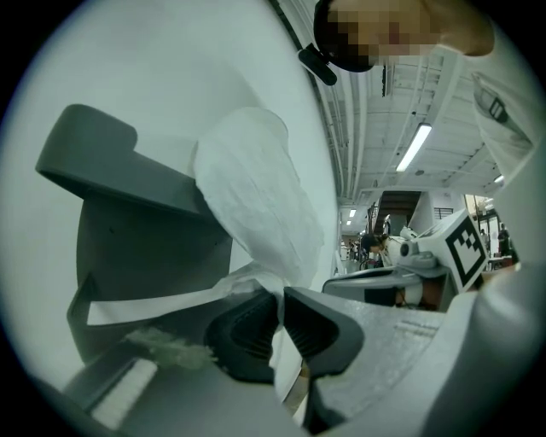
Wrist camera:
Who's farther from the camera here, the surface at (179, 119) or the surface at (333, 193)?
surface at (333, 193)
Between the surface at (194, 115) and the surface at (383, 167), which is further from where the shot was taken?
surface at (383, 167)
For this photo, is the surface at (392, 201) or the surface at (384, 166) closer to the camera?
surface at (384, 166)
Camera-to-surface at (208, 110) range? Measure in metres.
0.13
